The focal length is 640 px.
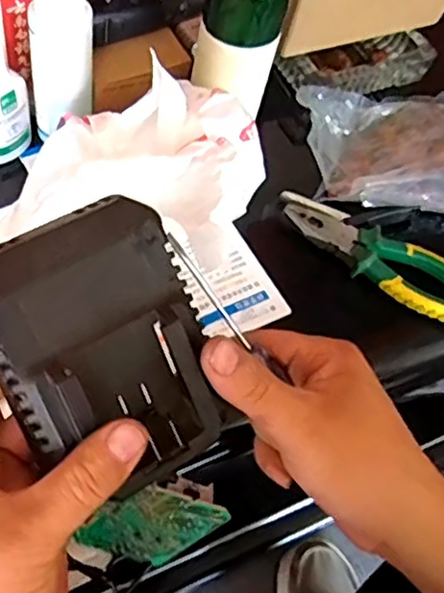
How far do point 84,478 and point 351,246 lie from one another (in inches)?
14.41

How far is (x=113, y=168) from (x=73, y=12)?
0.16m

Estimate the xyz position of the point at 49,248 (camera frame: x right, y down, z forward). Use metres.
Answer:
(-0.072, -0.020, 0.260)

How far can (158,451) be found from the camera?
0.910ft

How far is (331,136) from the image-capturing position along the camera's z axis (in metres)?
0.59

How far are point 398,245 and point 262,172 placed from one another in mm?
130

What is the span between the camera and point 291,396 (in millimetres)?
288

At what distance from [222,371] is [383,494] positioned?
0.09m

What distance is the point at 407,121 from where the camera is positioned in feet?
2.00

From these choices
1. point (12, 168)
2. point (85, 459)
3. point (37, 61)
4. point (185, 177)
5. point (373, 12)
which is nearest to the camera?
point (85, 459)

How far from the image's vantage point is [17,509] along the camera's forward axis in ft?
0.79

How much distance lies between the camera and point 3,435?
29.1 cm

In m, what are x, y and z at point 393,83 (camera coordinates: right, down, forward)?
(0.175, -0.222, 0.676)

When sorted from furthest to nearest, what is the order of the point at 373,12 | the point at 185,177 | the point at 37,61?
the point at 373,12, the point at 37,61, the point at 185,177

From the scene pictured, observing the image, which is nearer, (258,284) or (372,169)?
(258,284)

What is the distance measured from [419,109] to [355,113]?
62mm

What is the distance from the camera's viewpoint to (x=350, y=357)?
32.0cm

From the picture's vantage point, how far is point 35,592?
0.773 ft

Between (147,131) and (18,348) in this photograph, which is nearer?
(18,348)

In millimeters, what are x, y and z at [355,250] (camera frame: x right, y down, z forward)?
(110, -40, 551)

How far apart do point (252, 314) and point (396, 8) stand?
0.36 metres

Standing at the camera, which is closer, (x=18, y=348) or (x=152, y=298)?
(x=18, y=348)

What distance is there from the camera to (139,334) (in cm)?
27.7
